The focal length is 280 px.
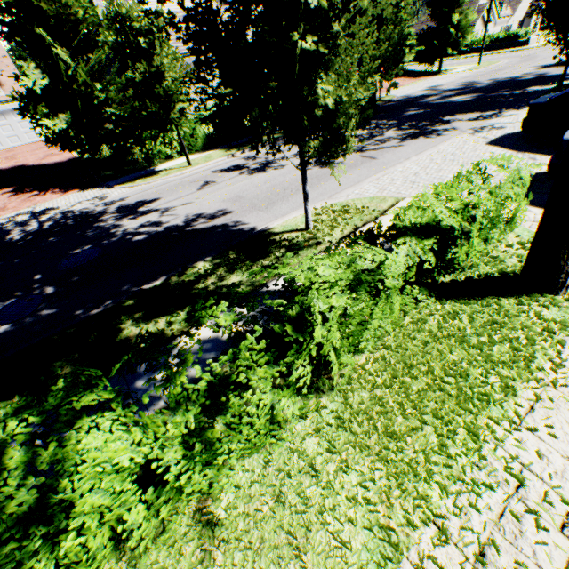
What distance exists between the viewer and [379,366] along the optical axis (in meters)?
3.82

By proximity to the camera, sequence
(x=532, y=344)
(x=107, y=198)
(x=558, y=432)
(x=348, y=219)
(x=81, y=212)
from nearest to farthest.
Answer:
(x=558, y=432) → (x=532, y=344) → (x=348, y=219) → (x=81, y=212) → (x=107, y=198)

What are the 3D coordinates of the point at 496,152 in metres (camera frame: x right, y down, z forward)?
(6.88, -4.28, 9.23)

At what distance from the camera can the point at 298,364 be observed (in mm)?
3096

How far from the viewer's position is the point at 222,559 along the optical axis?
2607 mm

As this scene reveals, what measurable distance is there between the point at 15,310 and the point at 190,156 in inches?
517

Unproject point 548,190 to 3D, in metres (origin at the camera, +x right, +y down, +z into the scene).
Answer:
(6.37, -2.27, 6.87)

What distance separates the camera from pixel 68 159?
19.3m

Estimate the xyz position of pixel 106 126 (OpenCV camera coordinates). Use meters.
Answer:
(-9.37, -8.29, 14.95)

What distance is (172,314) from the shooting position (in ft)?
17.3

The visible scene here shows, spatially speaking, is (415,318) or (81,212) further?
(81,212)

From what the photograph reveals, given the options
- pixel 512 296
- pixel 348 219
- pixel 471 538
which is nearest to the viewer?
pixel 471 538

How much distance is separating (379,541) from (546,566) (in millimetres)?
1262

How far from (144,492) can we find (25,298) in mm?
6501

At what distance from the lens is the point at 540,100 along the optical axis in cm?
907

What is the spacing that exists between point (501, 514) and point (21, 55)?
78879 millimetres

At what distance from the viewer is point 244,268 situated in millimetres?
6121

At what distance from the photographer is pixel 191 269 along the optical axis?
649 centimetres

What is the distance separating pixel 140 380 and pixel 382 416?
3.44m

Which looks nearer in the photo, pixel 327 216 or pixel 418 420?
pixel 418 420

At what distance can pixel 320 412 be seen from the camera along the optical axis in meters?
3.44

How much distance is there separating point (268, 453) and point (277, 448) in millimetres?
126

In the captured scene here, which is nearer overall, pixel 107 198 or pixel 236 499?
pixel 236 499
